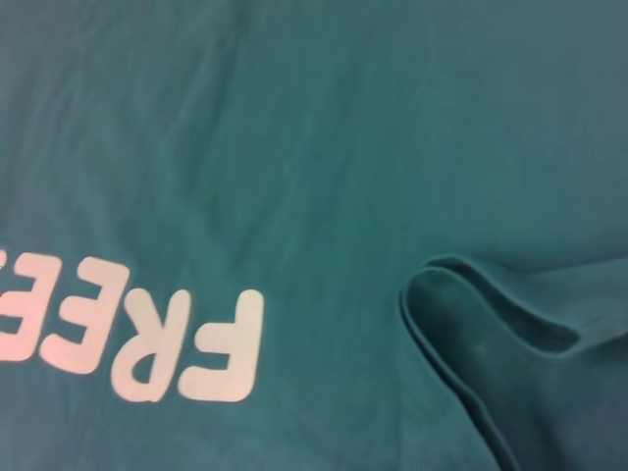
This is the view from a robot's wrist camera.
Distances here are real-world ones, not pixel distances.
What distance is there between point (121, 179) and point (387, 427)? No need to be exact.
Approximately 0.18m.
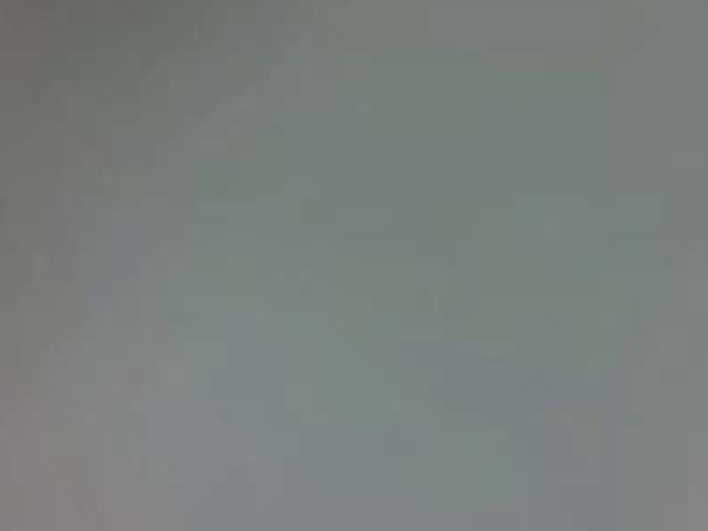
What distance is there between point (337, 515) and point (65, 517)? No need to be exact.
Approximately 0.08m.
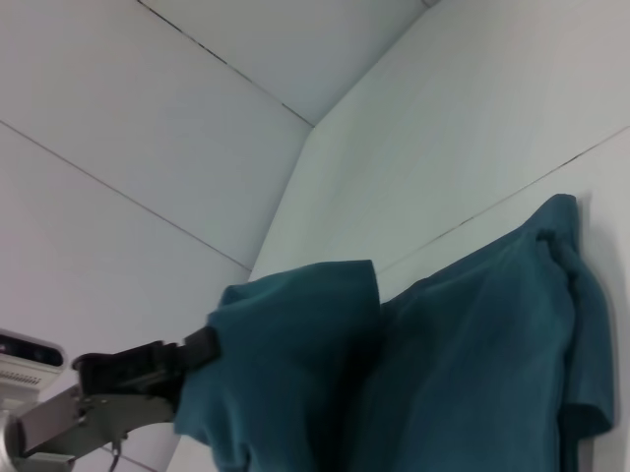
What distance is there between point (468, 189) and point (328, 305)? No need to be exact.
Approximately 0.19m.
